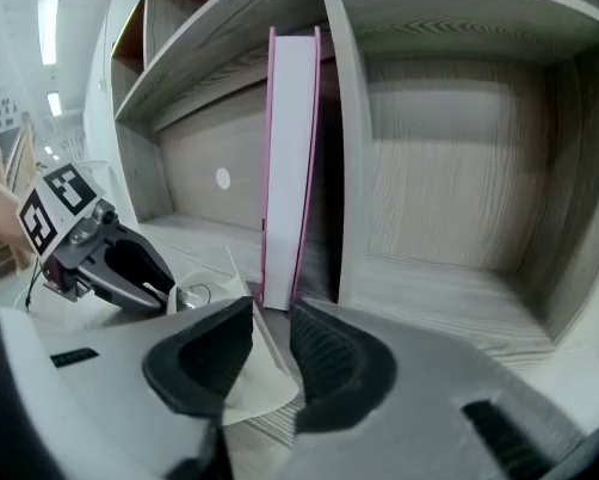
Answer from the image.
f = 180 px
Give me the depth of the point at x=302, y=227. 13.4 cm
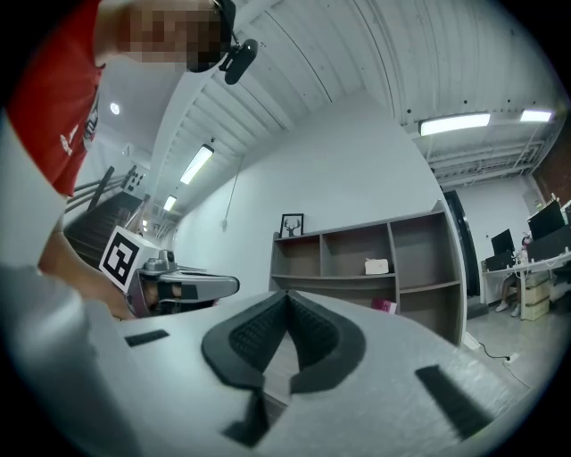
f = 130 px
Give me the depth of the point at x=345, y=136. 93.5 cm
